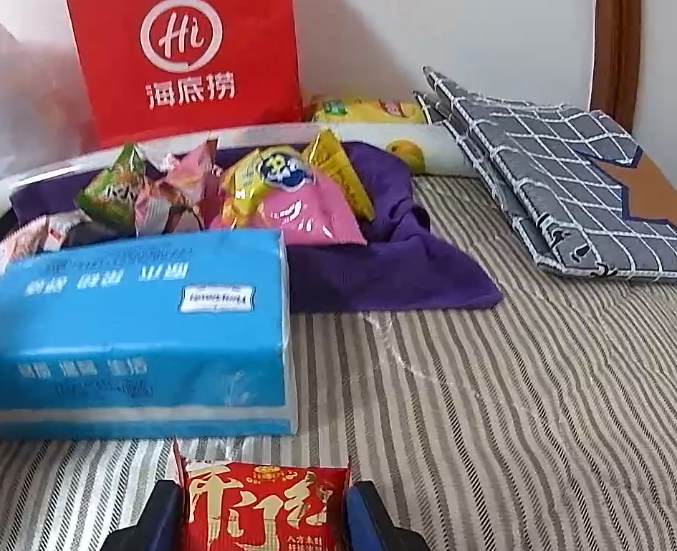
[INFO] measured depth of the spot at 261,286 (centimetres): 16.4
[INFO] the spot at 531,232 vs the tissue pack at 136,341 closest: tissue pack at 136,341
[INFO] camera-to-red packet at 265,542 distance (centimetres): 8.7
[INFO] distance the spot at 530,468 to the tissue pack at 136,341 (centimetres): 16.4
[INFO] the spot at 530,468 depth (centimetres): 16.1
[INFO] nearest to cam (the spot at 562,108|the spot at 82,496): spot at 82,496
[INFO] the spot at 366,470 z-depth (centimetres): 16.0
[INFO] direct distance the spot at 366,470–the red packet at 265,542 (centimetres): 7.9
